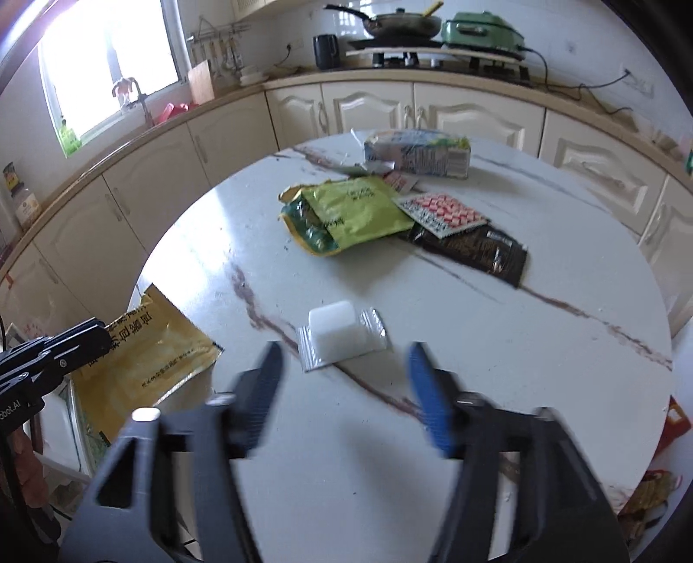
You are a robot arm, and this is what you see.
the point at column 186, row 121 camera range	33.2 inches
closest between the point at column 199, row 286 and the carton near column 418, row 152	the point at column 199, row 286
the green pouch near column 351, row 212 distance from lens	7.9 inches
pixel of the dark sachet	column 477, row 247
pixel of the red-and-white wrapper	column 442, row 212
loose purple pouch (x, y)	no loose purple pouch in this image
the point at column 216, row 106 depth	35.9 inches
